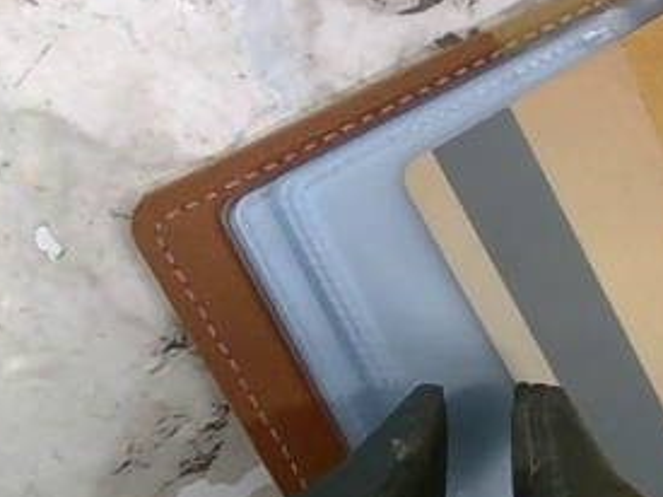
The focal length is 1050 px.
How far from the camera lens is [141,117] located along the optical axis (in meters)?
0.149

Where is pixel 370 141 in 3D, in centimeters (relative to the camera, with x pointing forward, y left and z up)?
(14.7, -0.6, 1.5)

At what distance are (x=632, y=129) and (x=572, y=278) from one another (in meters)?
0.024

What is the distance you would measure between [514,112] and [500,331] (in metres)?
0.032

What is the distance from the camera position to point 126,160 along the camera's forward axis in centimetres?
15.0

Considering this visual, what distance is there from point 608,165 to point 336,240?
41mm

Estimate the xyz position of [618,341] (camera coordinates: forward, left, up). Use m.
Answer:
(0.153, -0.043, -0.014)

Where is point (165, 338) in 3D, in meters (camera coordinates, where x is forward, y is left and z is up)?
(0.155, 0.023, -0.013)

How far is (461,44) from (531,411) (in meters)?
0.057

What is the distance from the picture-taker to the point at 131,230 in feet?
0.493

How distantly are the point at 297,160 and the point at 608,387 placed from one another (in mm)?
57

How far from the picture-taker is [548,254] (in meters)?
0.150

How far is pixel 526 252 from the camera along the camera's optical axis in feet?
0.491

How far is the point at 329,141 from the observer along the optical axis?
0.150 metres

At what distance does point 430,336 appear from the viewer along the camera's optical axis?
15.2cm

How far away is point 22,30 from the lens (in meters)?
0.145

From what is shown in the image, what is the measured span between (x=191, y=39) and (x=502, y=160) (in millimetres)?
45

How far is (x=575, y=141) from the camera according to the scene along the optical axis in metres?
0.148
